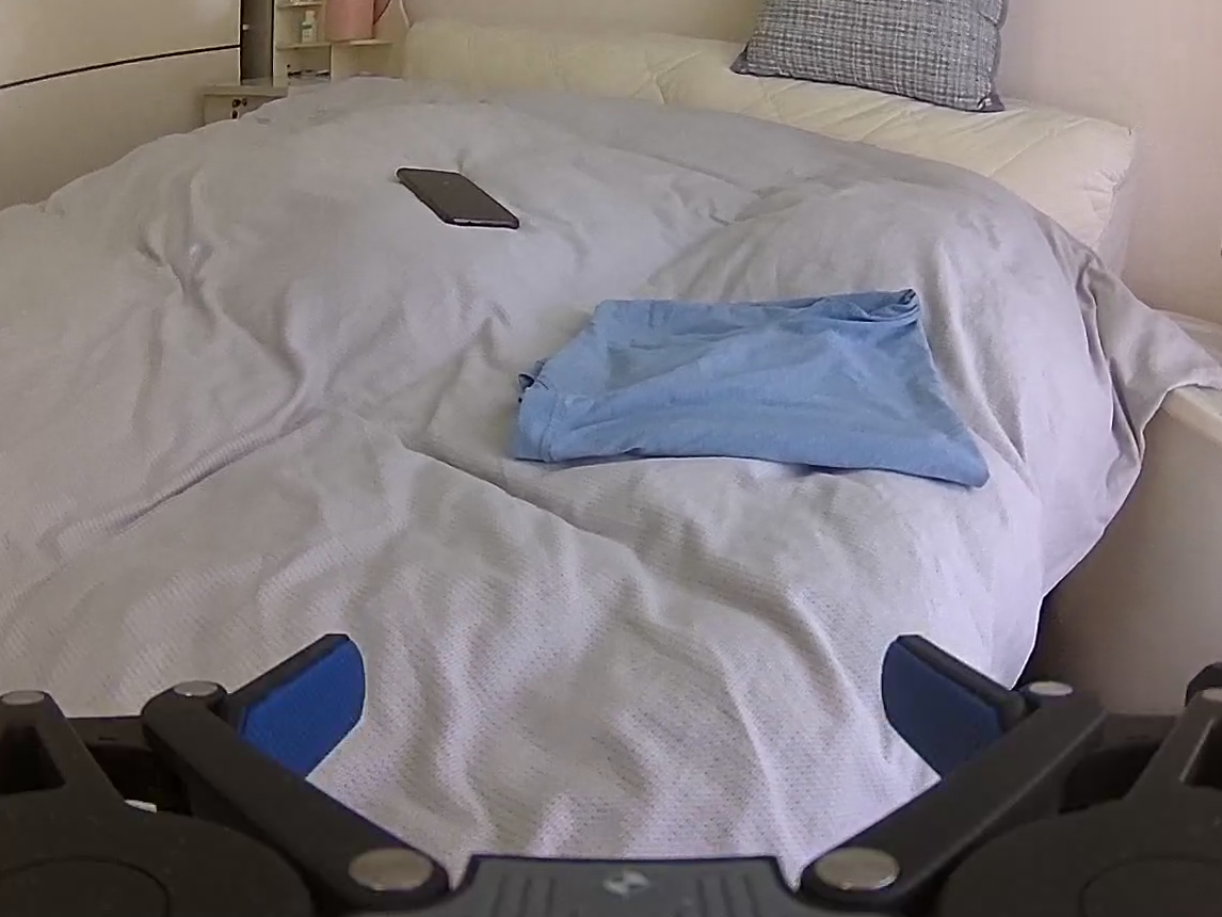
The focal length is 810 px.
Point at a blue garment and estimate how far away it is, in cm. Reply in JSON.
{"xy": [749, 399], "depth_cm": 52.6}
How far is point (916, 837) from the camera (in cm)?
6.6
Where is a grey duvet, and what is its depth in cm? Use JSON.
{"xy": [162, 409], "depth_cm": 51.5}
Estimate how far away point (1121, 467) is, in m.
0.745
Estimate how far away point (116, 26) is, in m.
1.652
